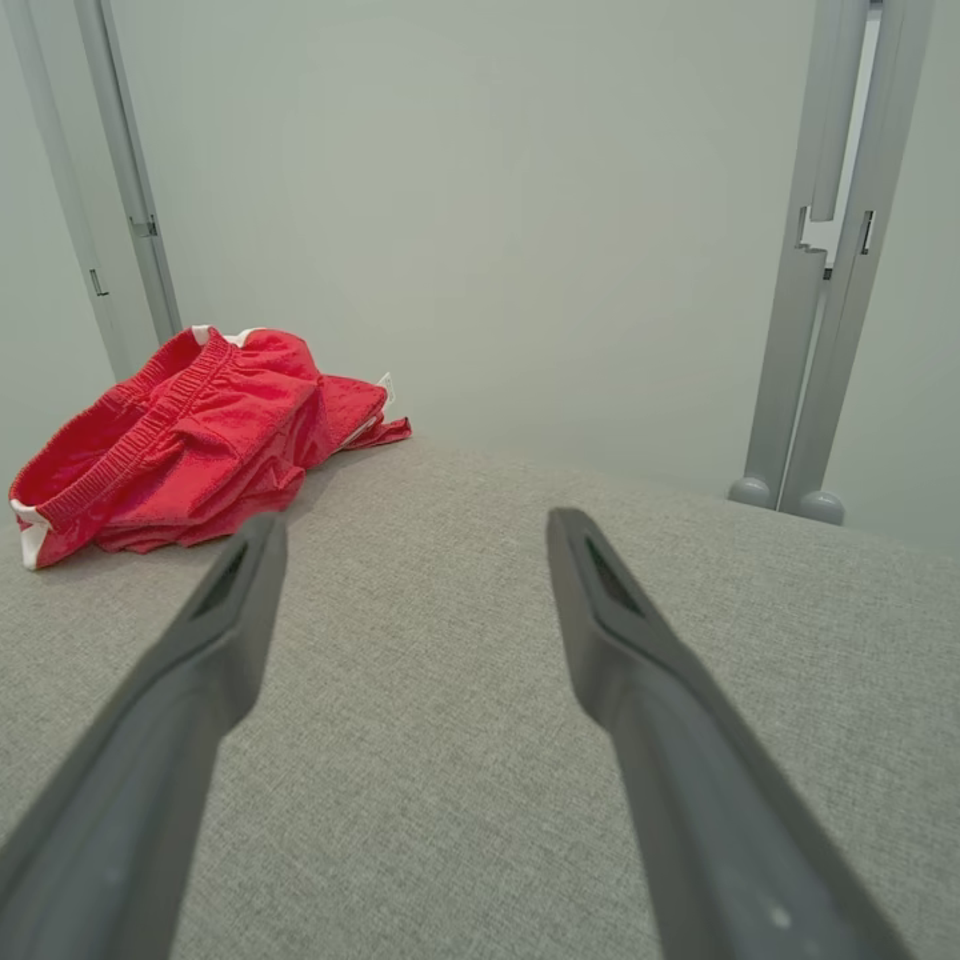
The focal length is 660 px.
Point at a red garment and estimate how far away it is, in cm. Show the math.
Position in the image: (187, 451)
Edges: (23, 542), (318, 371)
Size in the image = sqrt((318 - 23)**2 + (542 - 371)**2) = 341 px
True size ~ 21.8 cm
Distance = focal length * true size / size in the image = 660 * 21.8 / 341 = 42.2 cm
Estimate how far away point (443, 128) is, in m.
0.742
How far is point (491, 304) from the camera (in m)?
0.795
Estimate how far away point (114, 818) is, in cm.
6.1
